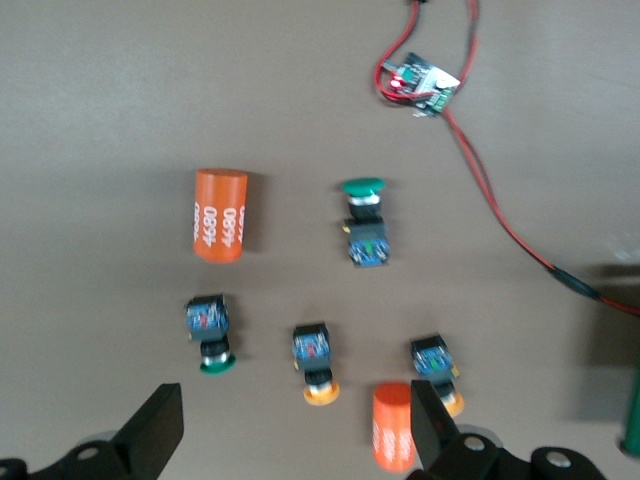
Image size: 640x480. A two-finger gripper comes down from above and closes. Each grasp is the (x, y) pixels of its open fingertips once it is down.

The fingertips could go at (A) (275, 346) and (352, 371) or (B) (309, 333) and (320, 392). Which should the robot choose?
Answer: A

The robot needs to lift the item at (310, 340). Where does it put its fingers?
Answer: [[288, 363], [342, 356]]

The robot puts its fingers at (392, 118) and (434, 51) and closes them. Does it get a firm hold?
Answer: Yes

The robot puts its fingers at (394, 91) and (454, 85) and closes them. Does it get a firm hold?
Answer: No

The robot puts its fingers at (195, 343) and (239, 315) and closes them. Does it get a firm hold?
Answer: Yes

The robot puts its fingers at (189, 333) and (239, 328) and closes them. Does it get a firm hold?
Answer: Yes

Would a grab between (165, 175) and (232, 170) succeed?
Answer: No

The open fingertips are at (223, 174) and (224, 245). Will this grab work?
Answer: No

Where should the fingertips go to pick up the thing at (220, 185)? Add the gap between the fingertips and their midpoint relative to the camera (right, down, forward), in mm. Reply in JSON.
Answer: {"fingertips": [[191, 208], [256, 216]], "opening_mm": 64, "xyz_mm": [-96, -31, 375]}

